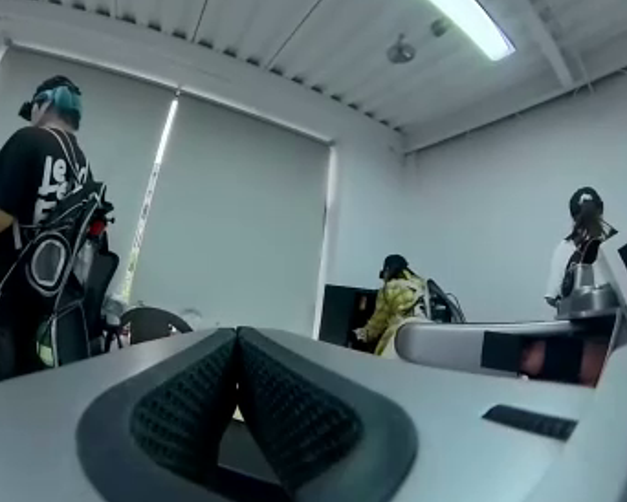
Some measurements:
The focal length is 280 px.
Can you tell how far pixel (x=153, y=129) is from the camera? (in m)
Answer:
2.11
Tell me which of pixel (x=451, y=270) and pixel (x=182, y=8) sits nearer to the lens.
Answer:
pixel (x=182, y=8)
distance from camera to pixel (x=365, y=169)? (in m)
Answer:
3.35
